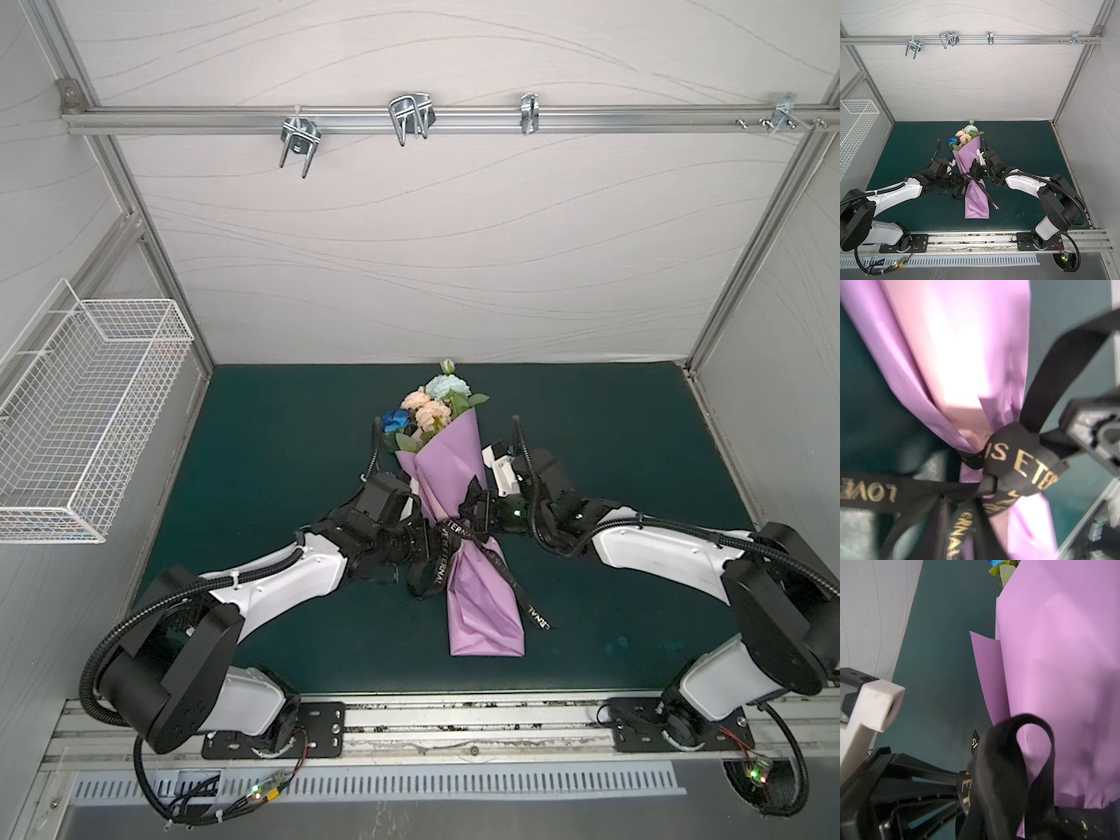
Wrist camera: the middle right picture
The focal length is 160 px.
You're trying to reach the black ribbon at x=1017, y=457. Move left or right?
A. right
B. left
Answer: A.
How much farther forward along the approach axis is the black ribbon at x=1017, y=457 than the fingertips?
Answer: 6 millimeters
